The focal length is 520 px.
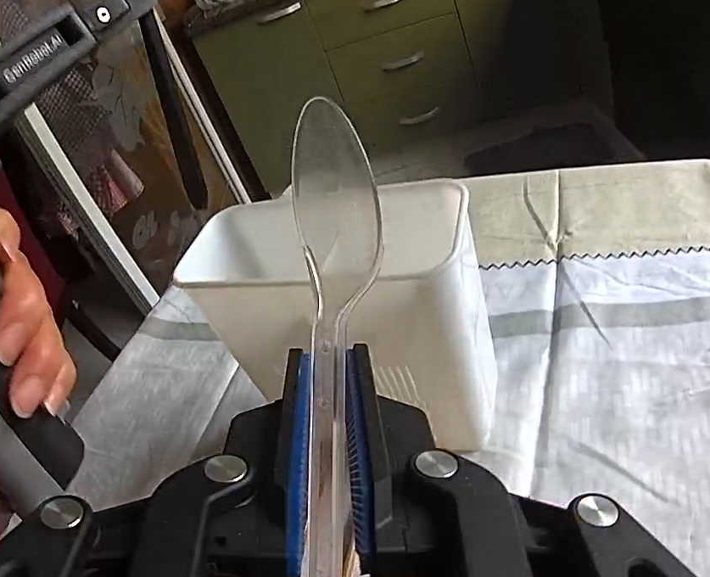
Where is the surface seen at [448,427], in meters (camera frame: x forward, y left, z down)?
(0.287, -0.053, 0.079)

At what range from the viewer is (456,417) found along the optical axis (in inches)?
10.87

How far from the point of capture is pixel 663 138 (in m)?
1.248

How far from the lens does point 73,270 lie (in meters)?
2.055

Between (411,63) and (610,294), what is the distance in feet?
4.972

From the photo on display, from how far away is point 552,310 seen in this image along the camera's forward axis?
14.28 inches

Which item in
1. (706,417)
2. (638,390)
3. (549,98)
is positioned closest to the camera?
(706,417)

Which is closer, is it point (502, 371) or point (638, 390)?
point (638, 390)

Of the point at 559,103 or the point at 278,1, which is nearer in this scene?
the point at 278,1

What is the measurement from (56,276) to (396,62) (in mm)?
1274

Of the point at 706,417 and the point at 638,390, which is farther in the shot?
the point at 638,390

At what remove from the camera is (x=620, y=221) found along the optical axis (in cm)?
40.0

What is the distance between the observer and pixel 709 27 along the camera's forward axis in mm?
806

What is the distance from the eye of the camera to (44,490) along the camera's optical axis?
6.19 inches

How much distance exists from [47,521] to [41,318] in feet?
0.403

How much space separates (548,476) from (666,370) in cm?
10.5

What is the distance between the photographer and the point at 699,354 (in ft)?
0.950

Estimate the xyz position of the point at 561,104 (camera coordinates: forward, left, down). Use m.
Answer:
(1.784, -0.795, -0.675)

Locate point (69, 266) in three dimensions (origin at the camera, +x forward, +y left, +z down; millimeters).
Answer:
(2021, 1230, -74)

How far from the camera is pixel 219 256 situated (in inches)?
11.00

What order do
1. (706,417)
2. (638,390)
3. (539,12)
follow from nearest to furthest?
(706,417), (638,390), (539,12)

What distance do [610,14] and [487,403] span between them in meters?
1.429

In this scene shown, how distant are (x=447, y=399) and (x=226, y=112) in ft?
5.793
